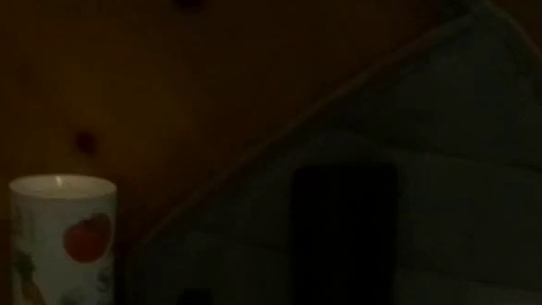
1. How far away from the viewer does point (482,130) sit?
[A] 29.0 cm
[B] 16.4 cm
A
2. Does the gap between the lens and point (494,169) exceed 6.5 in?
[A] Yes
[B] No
A
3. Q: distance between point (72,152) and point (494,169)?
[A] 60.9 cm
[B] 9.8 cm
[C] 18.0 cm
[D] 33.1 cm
C
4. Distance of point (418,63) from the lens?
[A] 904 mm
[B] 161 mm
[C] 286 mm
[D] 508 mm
C
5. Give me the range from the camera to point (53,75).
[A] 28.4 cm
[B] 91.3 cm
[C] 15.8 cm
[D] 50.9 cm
A
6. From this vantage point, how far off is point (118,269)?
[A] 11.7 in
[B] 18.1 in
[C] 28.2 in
A
